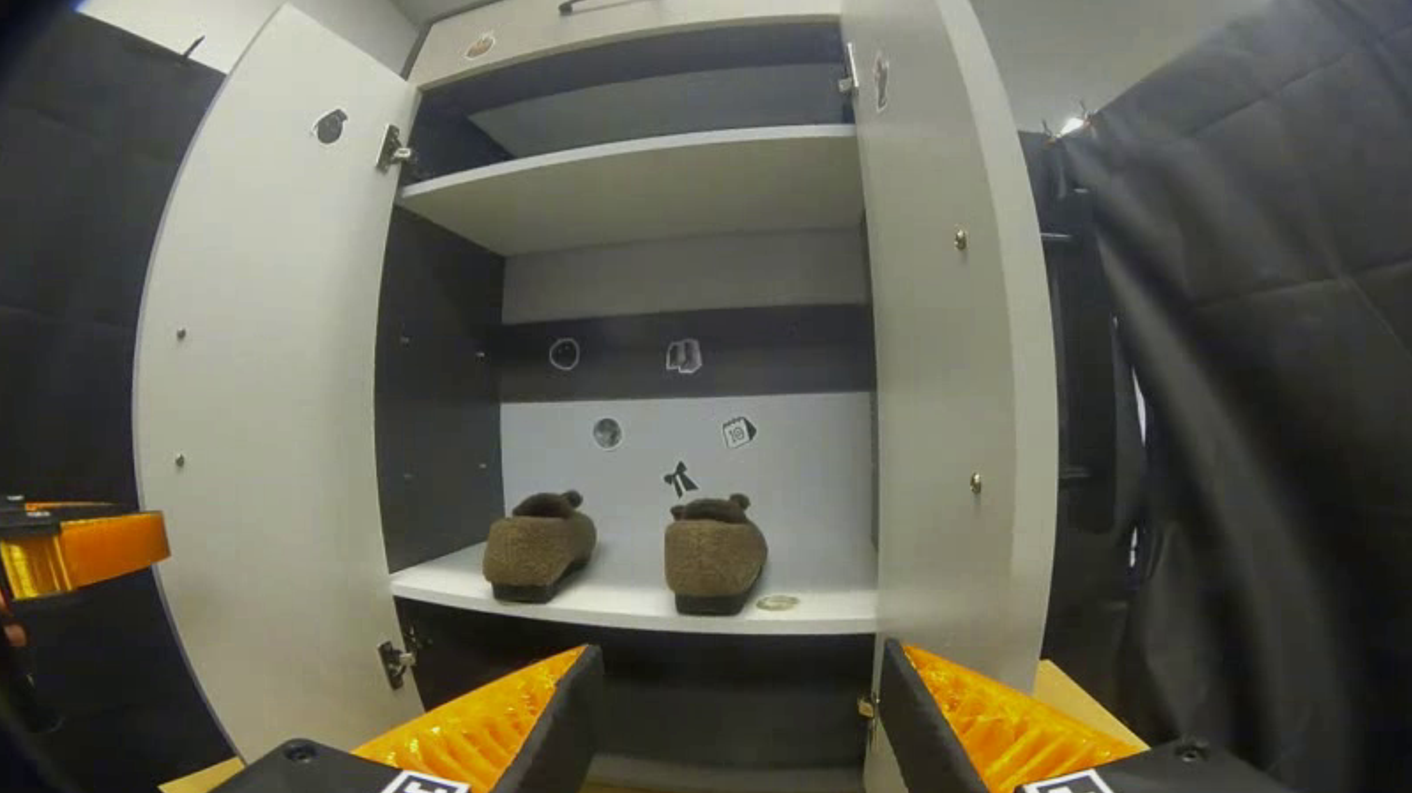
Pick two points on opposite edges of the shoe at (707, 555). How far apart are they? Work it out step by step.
Real size ~ 8.2 cm
Endpoints: (665, 555), (766, 555)
Size in the image = 766 - 665 = 101 px
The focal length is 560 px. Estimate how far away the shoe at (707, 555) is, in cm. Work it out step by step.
Distance from the camera = focal length * real size / size in the image = 560 * 8.2 / 101 = 45.5 cm
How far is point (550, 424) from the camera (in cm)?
71.9
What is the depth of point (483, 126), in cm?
58.0
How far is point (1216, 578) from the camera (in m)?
0.717
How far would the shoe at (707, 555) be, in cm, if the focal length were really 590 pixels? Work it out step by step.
Distance from the camera = focal length * real size / size in the image = 590 * 8.2 / 101 = 47.9 cm
